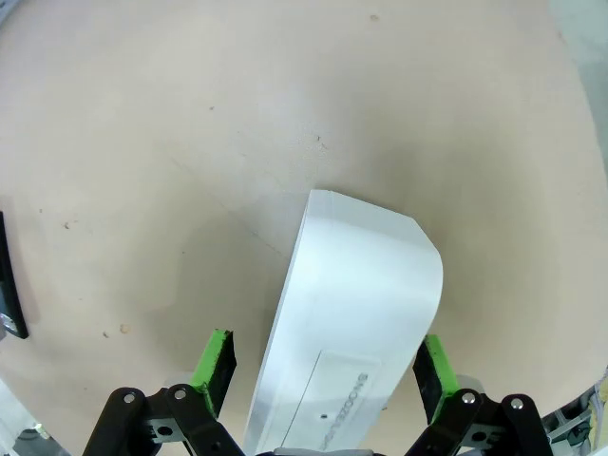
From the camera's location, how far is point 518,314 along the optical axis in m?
0.159

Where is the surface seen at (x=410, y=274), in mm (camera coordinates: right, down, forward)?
(31, 10, 92)

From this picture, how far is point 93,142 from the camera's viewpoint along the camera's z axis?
0.170 meters

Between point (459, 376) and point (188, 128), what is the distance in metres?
0.158

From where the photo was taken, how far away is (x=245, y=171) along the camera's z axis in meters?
0.161

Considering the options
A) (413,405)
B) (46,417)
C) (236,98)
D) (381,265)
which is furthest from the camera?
(46,417)

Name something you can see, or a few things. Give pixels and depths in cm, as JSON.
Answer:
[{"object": "box", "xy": [356, 305], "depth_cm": 9.2}]

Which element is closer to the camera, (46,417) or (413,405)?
(413,405)

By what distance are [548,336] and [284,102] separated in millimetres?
194

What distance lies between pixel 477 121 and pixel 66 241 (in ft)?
0.821

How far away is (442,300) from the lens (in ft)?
0.540

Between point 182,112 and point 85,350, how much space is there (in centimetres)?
20.6

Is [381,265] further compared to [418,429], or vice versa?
[418,429]

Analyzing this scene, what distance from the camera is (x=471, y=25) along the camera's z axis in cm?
12.0

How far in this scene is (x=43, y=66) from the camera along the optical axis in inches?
6.21

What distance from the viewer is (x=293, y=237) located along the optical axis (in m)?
0.168

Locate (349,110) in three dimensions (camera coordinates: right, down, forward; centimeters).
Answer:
(2.2, -5.6, 14.3)

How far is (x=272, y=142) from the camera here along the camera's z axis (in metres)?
0.154
